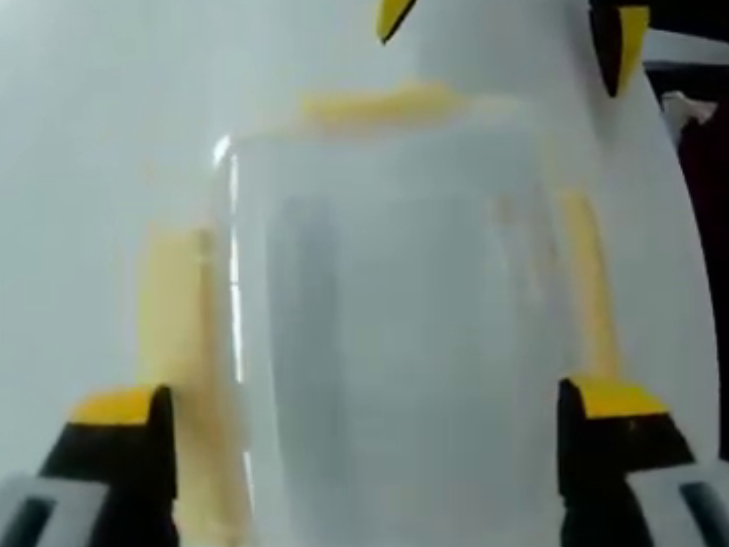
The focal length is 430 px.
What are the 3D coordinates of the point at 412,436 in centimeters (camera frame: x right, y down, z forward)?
(2.4, 8.5, 20.7)

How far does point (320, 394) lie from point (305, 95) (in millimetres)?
171

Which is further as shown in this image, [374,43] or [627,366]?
[374,43]

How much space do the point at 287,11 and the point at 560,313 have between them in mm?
263

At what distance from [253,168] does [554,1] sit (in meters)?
0.260

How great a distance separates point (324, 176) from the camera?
230 mm

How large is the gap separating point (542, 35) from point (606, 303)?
18.9 cm

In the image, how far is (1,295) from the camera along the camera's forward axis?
215mm

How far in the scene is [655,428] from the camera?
0.072 m

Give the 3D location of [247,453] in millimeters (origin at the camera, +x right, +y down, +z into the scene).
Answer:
(-60, 97, 204)

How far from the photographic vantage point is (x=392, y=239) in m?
0.224

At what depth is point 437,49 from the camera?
0.803ft

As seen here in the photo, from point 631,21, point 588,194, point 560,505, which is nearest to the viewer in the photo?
point 631,21

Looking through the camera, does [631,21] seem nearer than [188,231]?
Yes

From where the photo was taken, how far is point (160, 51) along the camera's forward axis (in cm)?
24.6

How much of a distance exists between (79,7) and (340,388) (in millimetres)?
375

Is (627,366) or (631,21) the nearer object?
(631,21)

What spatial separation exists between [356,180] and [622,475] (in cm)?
19.8

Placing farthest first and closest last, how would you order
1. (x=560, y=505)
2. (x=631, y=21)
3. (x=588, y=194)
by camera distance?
1. (x=588, y=194)
2. (x=560, y=505)
3. (x=631, y=21)

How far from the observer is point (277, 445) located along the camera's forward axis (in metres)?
0.206

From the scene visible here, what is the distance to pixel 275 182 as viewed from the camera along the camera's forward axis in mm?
229

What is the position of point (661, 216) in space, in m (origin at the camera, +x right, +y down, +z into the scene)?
(0.192, -0.027, 0.226)

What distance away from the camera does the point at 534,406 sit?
0.683 ft
